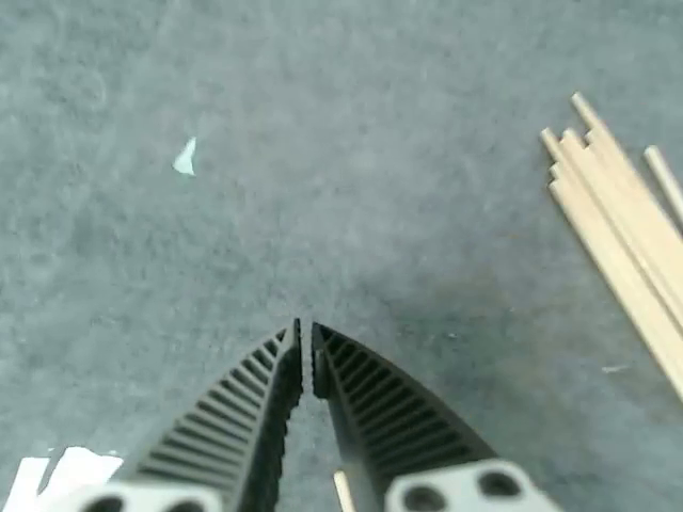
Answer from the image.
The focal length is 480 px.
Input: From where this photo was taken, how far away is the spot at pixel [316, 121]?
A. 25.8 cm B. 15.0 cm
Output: A
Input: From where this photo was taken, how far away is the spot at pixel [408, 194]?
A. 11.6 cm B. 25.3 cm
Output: B
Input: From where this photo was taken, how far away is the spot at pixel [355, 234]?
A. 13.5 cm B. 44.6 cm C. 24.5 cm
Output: C
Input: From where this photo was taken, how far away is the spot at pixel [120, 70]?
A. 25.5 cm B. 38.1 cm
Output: A
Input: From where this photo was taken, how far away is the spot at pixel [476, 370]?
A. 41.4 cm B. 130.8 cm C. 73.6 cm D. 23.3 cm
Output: D
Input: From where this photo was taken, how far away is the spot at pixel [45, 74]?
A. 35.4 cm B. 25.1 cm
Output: B
